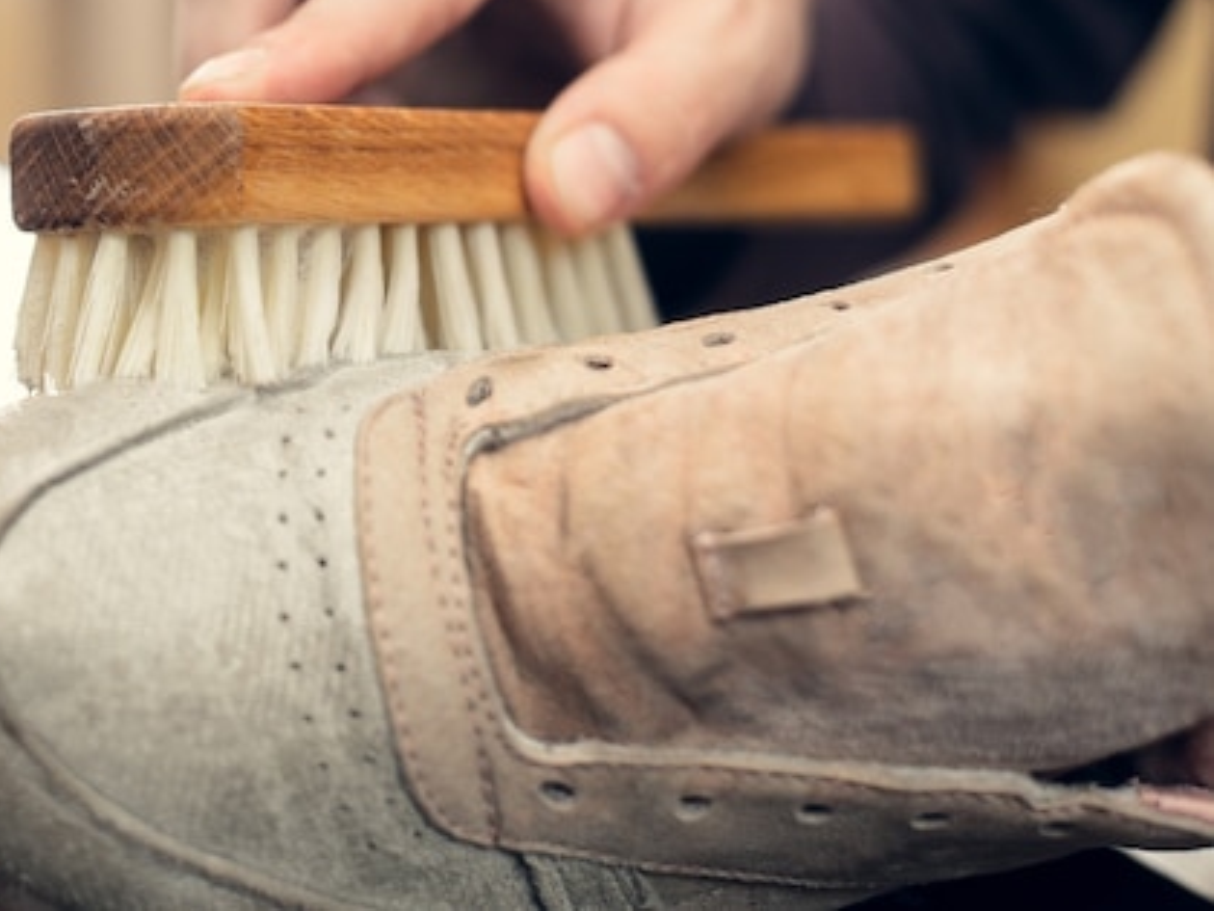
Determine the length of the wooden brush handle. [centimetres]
16.8
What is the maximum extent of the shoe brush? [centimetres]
16.5
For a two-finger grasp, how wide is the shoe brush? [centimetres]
4.7
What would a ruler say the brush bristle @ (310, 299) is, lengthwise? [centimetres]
11.8
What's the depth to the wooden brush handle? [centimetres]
59.6
